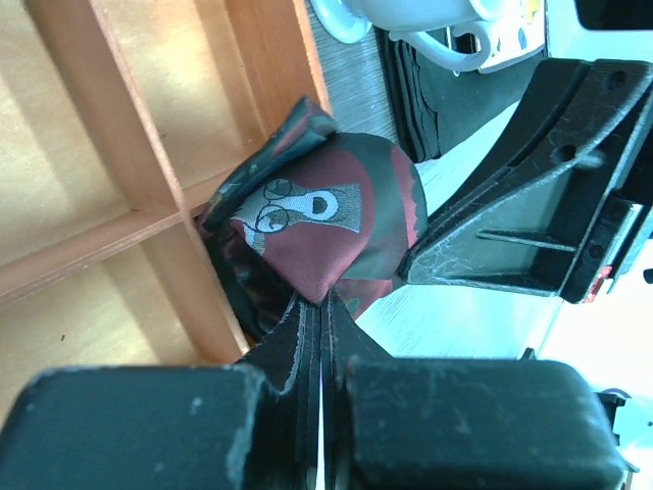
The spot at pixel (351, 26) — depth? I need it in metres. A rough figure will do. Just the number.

0.26

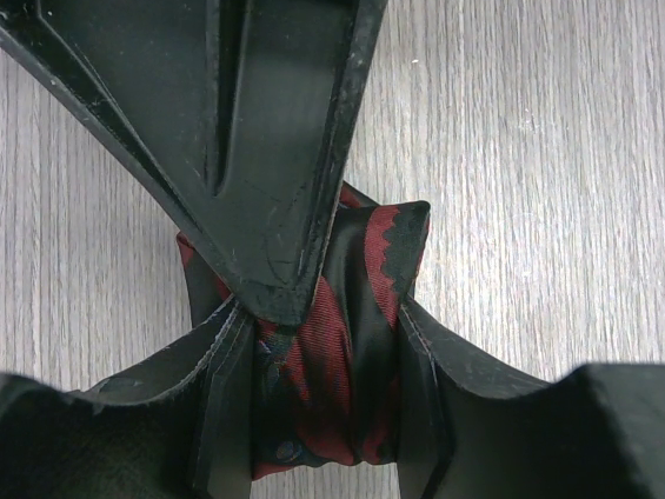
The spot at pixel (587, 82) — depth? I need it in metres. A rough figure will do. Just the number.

0.18

